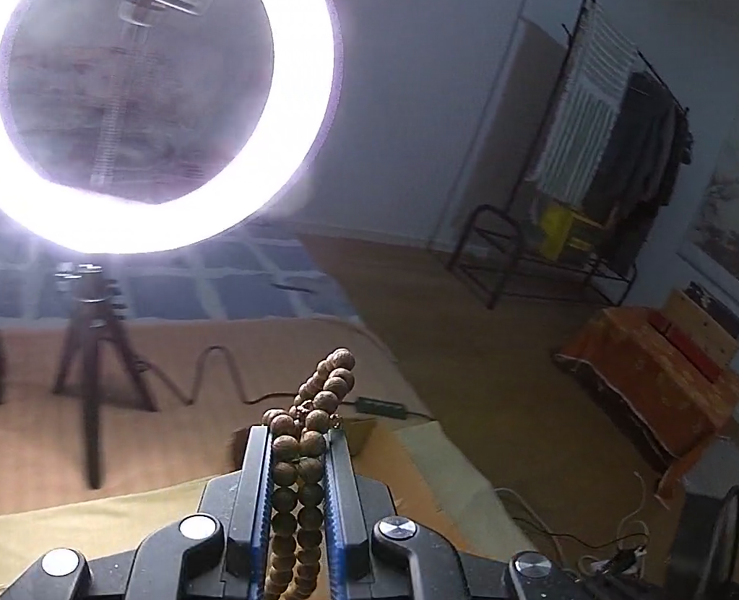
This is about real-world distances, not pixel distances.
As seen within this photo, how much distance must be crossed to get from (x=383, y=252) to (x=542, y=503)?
1336mm

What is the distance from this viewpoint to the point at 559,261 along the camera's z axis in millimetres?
2126

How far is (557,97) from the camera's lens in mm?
1654

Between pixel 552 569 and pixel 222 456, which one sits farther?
pixel 222 456

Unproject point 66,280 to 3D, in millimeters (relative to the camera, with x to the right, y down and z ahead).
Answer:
(-232, -19, 287)

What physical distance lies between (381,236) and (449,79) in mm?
825

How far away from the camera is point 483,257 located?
2.505m

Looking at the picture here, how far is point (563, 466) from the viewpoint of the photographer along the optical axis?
45.14 inches

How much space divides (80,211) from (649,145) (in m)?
2.350

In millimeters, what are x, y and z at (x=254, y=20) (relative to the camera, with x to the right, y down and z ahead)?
(-58, -163, 215)

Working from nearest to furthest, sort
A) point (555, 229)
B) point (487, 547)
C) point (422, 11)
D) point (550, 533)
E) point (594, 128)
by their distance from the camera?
point (487, 547), point (550, 533), point (422, 11), point (594, 128), point (555, 229)

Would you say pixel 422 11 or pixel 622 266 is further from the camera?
pixel 622 266

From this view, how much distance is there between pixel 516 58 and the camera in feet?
6.247

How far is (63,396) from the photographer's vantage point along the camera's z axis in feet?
1.268

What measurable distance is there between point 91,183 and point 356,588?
11.46 inches

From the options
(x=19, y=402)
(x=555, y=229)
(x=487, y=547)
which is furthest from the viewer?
(x=555, y=229)

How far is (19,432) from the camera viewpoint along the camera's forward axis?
1.058ft

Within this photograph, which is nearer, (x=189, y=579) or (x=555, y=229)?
(x=189, y=579)

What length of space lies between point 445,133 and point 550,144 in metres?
0.497

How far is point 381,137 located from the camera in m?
1.839

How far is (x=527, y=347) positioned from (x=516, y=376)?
0.273 meters

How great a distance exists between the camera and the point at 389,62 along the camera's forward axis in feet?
5.415

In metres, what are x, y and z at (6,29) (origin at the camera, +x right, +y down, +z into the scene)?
(-0.210, -0.177, 0.167)
